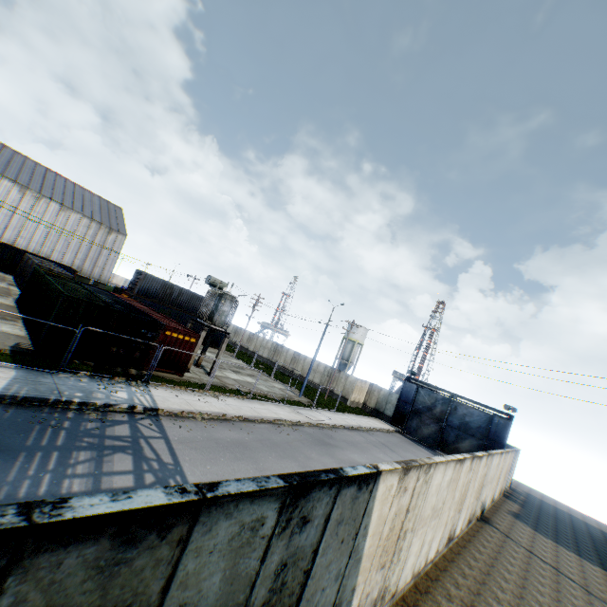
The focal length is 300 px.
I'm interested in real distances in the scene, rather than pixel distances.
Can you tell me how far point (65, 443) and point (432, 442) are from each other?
33.9 meters

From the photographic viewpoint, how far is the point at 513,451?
944 inches

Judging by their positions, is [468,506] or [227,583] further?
[468,506]

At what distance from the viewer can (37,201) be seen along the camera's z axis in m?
45.8

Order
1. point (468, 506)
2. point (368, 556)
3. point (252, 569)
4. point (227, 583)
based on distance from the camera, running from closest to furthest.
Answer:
point (227, 583) → point (252, 569) → point (368, 556) → point (468, 506)

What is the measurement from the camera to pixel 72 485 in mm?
7348

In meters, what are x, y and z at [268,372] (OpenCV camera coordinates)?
(-4.37, 8.67, 38.28)

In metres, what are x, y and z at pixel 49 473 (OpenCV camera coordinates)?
(-6.20, 4.16, 7.42)

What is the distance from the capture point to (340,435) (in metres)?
22.2

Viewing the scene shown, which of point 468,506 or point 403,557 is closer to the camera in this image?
point 403,557

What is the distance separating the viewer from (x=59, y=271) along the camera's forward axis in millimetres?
26500

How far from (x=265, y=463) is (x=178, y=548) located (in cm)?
1118

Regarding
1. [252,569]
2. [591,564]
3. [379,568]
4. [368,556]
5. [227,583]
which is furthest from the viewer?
[591,564]

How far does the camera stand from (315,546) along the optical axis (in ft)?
14.0

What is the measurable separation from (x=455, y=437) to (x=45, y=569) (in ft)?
121

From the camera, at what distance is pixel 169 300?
124 ft

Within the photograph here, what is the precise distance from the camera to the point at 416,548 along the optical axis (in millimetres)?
8289

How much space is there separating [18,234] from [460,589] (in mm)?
60863

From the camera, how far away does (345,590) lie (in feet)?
17.5

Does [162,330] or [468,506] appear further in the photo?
[162,330]

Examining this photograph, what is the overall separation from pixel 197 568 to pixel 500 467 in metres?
22.7

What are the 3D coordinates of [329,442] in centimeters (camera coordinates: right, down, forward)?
(168, 893, 1950)

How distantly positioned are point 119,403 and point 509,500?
27910 mm
